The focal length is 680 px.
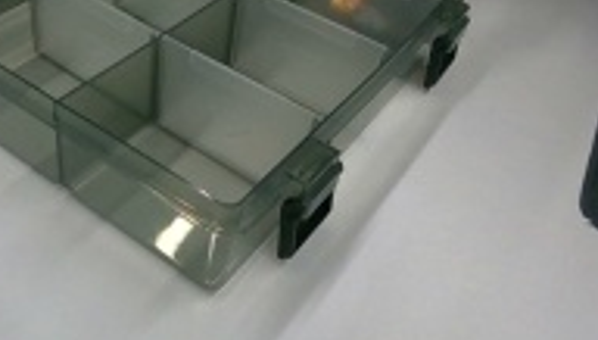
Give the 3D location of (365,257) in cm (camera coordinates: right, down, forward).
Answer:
(2.1, 2.8, 22.8)

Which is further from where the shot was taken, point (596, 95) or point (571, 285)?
point (596, 95)

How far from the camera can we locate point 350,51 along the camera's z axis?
248 millimetres

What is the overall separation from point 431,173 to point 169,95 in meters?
0.10

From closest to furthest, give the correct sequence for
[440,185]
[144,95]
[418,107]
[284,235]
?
1. [284,235]
2. [144,95]
3. [440,185]
4. [418,107]

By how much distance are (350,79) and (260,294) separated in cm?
9.0

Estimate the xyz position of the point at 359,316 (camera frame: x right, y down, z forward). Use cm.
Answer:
(1.7, 4.3, 21.1)

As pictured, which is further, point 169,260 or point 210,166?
point 210,166

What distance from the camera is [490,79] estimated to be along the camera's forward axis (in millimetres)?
315

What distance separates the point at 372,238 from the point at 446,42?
0.323ft

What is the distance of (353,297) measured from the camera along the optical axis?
21.5cm

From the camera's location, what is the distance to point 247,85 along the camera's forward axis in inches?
8.53

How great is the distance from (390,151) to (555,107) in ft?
0.29

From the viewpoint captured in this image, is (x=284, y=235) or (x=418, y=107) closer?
(x=284, y=235)

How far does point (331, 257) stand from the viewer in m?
0.23

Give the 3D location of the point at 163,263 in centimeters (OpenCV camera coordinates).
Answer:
(-4.2, 2.9, 21.0)

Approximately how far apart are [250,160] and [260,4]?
0.06 meters

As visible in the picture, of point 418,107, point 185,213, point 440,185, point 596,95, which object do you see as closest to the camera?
point 185,213

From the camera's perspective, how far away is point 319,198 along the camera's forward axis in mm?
212

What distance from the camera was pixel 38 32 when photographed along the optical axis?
0.841 ft

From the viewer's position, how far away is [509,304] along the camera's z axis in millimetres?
226

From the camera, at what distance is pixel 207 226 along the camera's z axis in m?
0.18

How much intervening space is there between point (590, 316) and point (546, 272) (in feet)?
0.06
